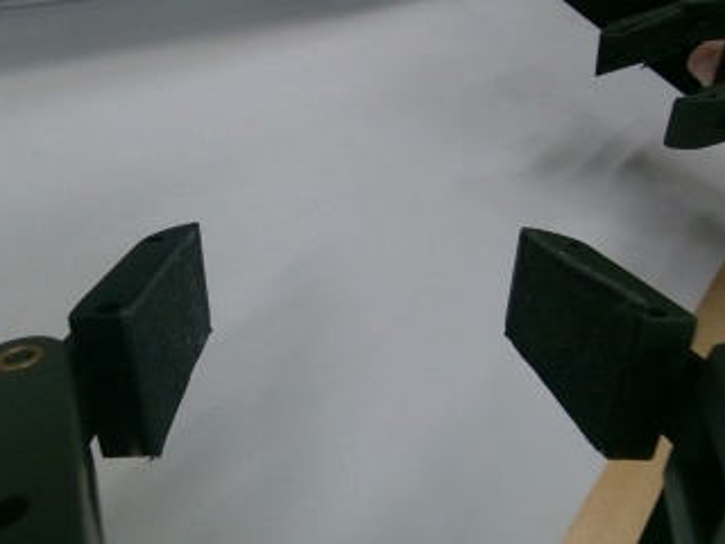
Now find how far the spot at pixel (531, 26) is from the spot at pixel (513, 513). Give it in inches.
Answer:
approx. 15.0 inches
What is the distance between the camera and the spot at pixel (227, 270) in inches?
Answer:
approx. 6.9 inches
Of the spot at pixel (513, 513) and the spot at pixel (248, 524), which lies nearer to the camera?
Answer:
the spot at pixel (248, 524)
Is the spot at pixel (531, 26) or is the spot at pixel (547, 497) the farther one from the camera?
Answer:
the spot at pixel (531, 26)
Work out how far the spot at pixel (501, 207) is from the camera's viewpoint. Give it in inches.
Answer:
approx. 10.3 inches
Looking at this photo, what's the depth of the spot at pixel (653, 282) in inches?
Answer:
approx. 10.9 inches
